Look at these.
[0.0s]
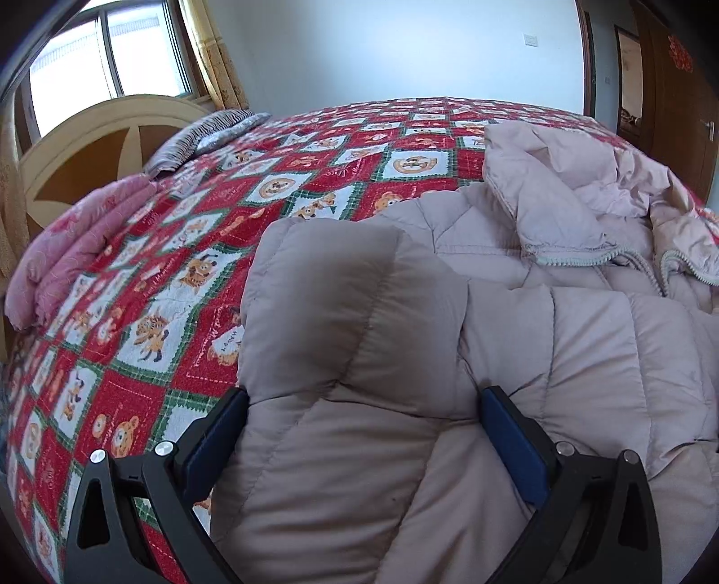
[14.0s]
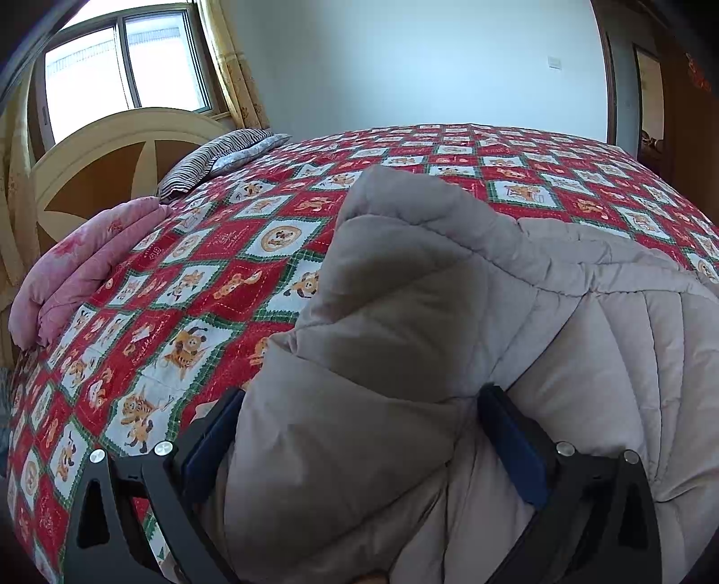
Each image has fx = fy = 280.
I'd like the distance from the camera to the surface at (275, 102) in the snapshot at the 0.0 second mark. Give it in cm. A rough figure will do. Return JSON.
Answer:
{"answer_cm": 165}
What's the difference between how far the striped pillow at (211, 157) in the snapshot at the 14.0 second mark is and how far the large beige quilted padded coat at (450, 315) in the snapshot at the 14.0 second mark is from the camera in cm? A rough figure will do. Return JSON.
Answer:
{"answer_cm": 80}
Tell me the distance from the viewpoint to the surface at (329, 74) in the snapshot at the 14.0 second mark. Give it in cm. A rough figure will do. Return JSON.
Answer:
{"answer_cm": 145}
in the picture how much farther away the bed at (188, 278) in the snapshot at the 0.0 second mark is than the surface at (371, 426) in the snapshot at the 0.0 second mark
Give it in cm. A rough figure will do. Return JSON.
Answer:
{"answer_cm": 14}
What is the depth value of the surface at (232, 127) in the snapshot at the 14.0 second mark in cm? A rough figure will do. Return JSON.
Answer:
{"answer_cm": 128}
